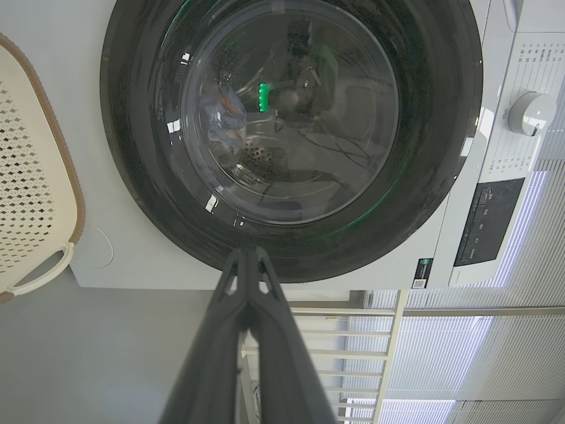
Estimate the distance from the camera to the surface at (x=7, y=256). (Unit: inches) Digits only. 13.4
Estimate the distance from the camera to the surface at (x=538, y=96). (Unit: inches) Digits only. 14.1
Estimate the distance from the camera to the surface at (x=367, y=82). (Unit: inches) Digits only. 14.2
Estimate the distance from the camera to the surface at (x=243, y=39). (Unit: inches) Digits only. 14.1
Estimate the distance from the camera to the surface at (x=10, y=95). (Unit: inches) Digits only. 12.9
Estimate the distance from the camera to the surface at (x=288, y=265). (Unit: inches) Digits only. 17.3
What is the depth value of the surface at (x=11, y=278)? (Unit: inches) Digits only. 12.2
Now find how far the surface at (x=288, y=265) is from the surface at (x=11, y=278). (Unit: inches) Digits only. 14.1
